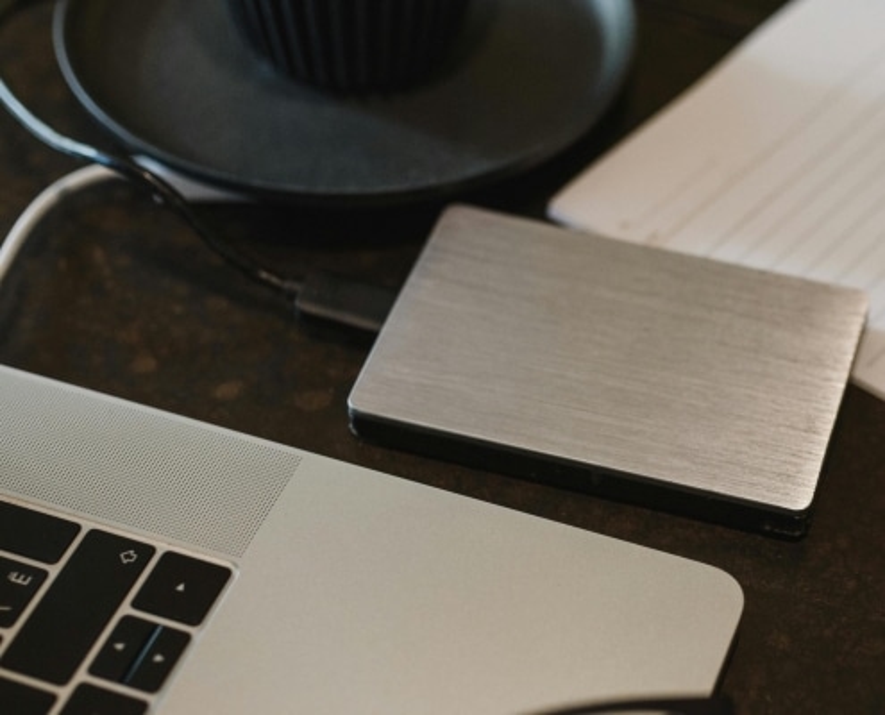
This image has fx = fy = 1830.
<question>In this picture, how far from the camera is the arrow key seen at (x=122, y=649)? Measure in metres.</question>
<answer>0.382 m</answer>
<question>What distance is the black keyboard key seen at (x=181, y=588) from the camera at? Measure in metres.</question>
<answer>0.392 m</answer>
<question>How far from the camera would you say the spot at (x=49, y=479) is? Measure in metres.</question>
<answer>0.415 m</answer>
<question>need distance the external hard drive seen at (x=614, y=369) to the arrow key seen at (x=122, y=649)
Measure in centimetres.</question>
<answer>13.1 cm</answer>
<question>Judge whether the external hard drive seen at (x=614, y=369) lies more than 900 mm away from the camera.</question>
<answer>no</answer>
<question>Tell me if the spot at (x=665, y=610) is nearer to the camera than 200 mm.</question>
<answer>no</answer>
